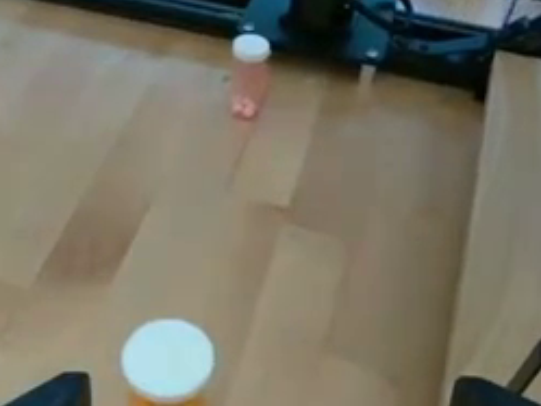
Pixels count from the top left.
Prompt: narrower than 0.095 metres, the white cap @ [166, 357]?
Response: yes

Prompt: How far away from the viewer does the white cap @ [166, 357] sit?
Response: 343 millimetres

